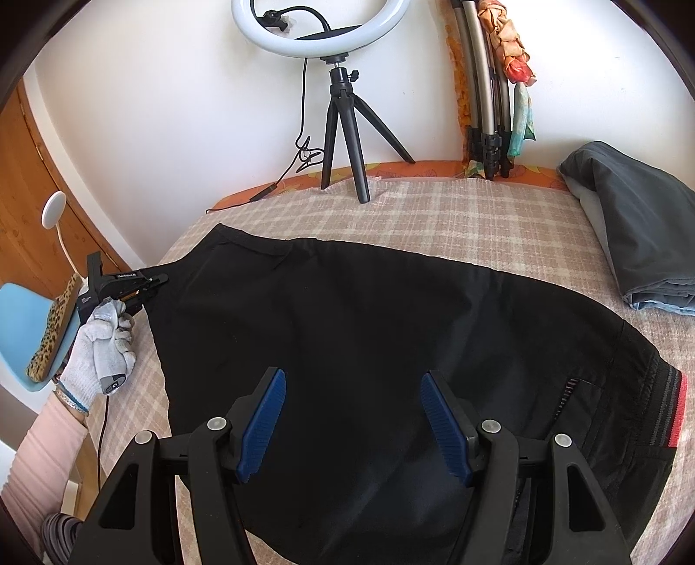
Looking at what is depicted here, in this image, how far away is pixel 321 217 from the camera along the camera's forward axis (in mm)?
353

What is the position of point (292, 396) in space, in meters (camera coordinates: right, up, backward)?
(-0.044, -0.073, -0.192)

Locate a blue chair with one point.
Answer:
[26,330]

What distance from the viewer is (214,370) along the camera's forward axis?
232 millimetres

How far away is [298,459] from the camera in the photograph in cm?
15.3

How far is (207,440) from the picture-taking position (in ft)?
0.209

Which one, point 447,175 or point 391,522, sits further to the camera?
point 447,175

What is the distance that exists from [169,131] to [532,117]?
0.819 m

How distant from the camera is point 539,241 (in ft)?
0.724

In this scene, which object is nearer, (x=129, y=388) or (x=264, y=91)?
(x=129, y=388)

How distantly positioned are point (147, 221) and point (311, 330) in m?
1.197

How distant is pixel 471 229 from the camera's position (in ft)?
0.849

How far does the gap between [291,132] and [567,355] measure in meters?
0.542

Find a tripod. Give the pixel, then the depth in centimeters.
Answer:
(342, 108), 29.1 centimeters

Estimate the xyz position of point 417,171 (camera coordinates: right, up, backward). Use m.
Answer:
(0.107, 0.204, -0.381)

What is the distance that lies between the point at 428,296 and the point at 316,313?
0.098m

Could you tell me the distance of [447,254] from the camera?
246 millimetres

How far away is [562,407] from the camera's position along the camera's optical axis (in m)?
0.121

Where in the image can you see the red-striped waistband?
(675, 409)

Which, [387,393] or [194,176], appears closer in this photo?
[387,393]
